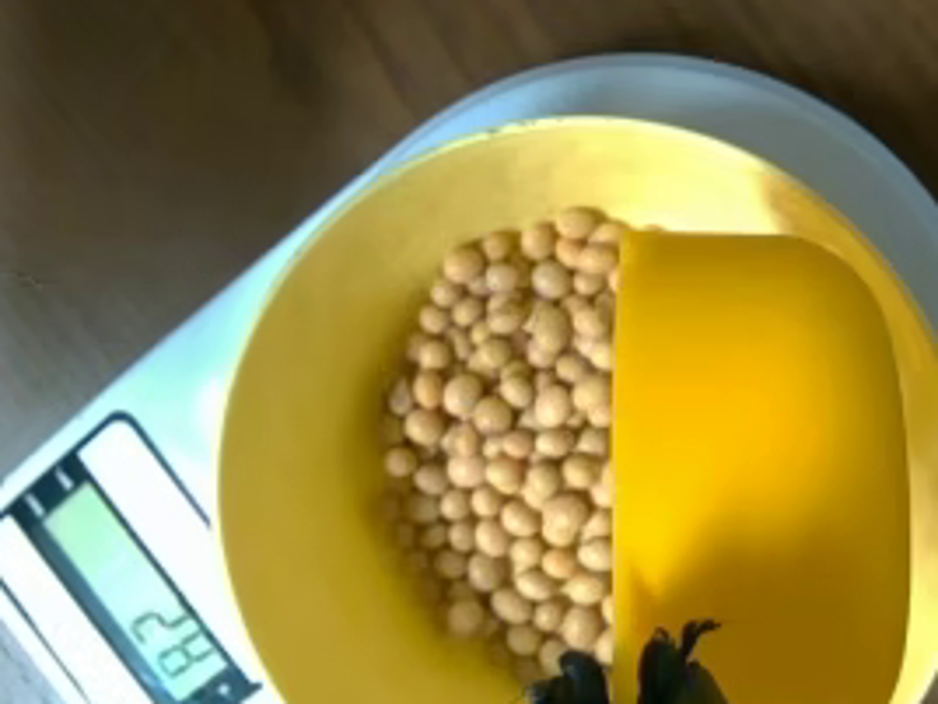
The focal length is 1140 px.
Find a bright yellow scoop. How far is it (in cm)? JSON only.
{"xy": [761, 408], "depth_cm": 12.1}
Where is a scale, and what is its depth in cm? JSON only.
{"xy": [92, 551], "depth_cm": 25.7}
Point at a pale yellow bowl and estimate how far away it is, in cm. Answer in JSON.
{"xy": [372, 674], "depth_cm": 20.0}
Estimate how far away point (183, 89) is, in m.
0.265
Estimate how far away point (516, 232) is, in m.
0.211
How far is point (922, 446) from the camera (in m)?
0.171
